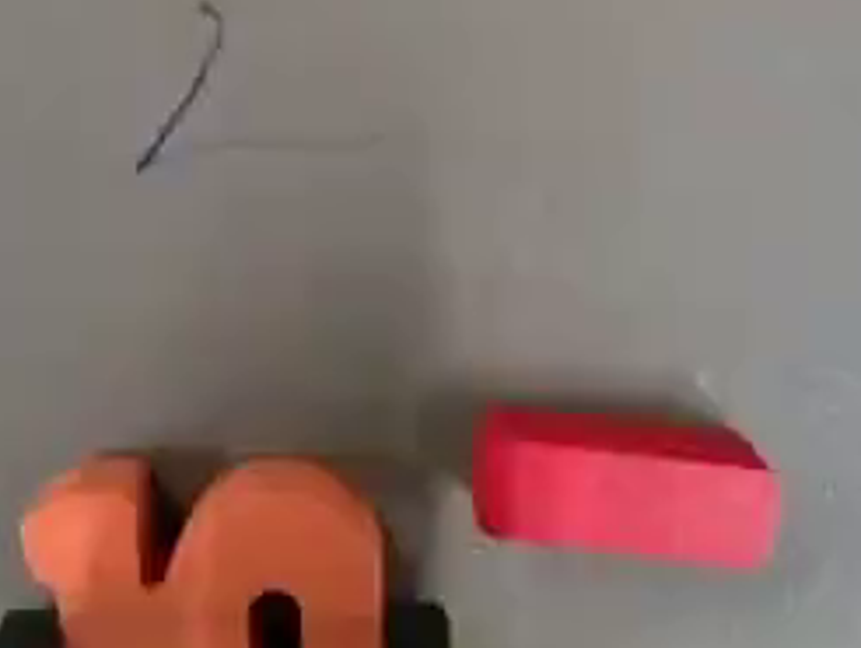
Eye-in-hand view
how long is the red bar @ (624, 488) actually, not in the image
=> It measures roughly 0.032 m.
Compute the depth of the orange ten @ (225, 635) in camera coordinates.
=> Close to 0.148 m.
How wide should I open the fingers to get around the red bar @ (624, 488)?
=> Something like 0.014 m.
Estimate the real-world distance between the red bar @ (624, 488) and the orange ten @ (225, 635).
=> I get 0.046 m.
